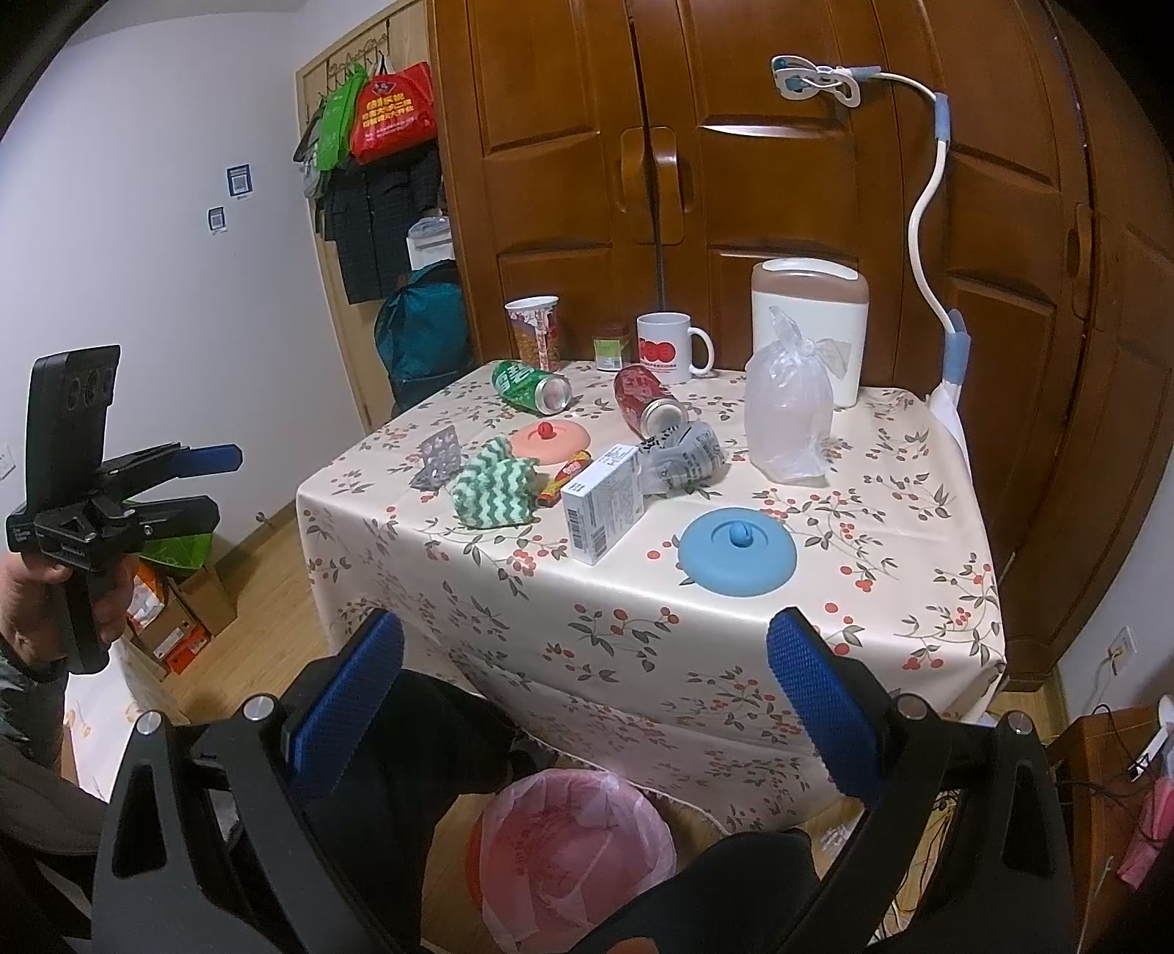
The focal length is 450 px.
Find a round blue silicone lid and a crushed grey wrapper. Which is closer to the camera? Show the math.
Round blue silicone lid: at (737, 547), depth: about 36.8 cm
Crushed grey wrapper: at (682, 459), depth: about 42.6 cm
Compare the depths: 36.8 < 42.6
Answer: round blue silicone lid
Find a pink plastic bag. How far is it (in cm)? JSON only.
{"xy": [572, 845], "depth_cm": 64.5}
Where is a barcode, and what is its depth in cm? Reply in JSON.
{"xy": [597, 539], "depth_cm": 38.3}
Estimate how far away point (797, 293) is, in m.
0.537
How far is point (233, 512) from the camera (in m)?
1.727
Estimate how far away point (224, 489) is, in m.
1.660
